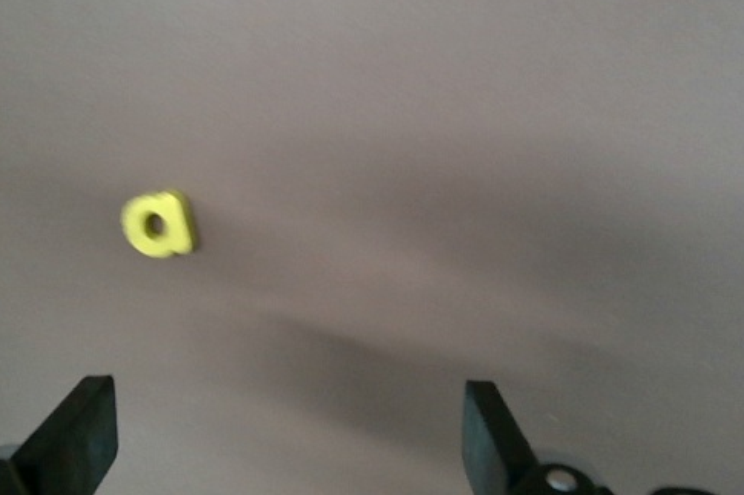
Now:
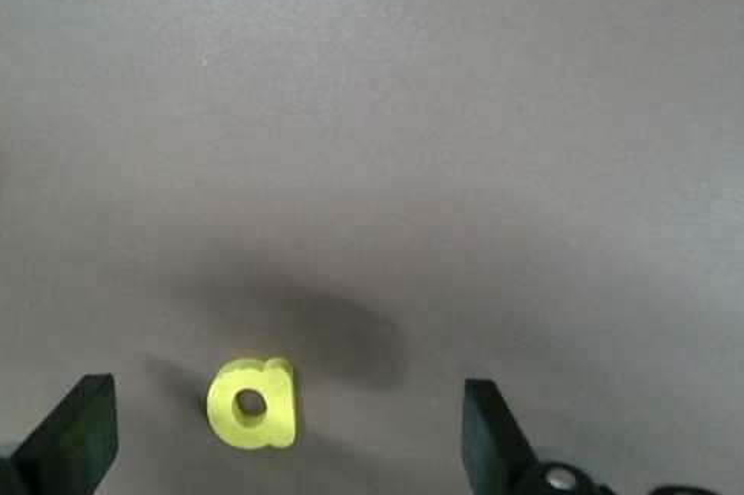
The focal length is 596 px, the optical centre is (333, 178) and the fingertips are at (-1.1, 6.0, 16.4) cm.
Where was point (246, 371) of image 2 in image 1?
[148, 200]
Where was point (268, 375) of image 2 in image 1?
[164, 203]
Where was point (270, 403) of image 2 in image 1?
[170, 225]
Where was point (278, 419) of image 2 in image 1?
[177, 235]
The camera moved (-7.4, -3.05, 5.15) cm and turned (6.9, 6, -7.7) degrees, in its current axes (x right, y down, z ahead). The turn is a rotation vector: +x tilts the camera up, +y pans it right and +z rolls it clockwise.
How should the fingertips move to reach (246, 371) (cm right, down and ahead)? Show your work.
Same point in image 1: (148, 200)
Lens distortion: small
With the camera's turn undone = (148, 200) rotated by (-6.9, -6, 7.7) degrees = (69, 244)
Parallax in x = 69 - 246 = -177 px
Pixels from centre = 69 - 333 = -264 px
Depth = (focal length × move right - pixels from centre × move ahead) / parallax = (596 × (-7.4) - (-264) × 5.15) / (-177) = (-4410.4 - (-1359.6)) / (-177) = -3050.8 / (-177) = 17.2 cm
Right of the camera = (x - centre x) × depth / focal length = (246 - 333) × 17.2 / 596 = -2.5 cm
Down from the camera = (y - centre y) × depth / focal length = (371 - 178) × 17.2 / 596 = 5.6 cm
From the fingertips = (right, down, depth) - fingertips = (-2.5, 5.6, 17.2) - (-1.1, 6.0, 16.4) = (-1.4, -0.4, 0.8) cm
Is that point where the fingertips would close? maybe
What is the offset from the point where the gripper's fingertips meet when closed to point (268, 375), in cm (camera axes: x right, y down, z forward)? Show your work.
Same point in image 1: (164, 203)
Lens distortion: small
With the camera's turn undone = (164, 203) rotated by (-6.9, -6, 7.7) degrees = (85, 249)
Parallax in x = 85 - 268 = -183 px
Pixels from centre = 85 - 333 = -248 px
Depth = (focal length × move right - pixels from centre × move ahead) / parallax = (596 × (-7.4) - (-248) × 5.15) / (-183) = (-4410.4 - (-1277.2)) / (-183) = -3133.2 / (-183) = 17.1 cm
Right of the camera = (x - centre x) × depth / focal length = (268 - 333) × 17.1 / 596 = -1.9 cm
Down from the camera = (y - centre y) × depth / focal length = (375 - 178) × 17.1 / 596 = 5.7 cm
From the fingertips = (right, down, depth) - fingertips = (-1.9, 5.7, 17.1) - (-1.1, 6.0, 16.4) = (-0.8, -0.3, 0.7) cm
Is that point where the fingertips would close? maybe
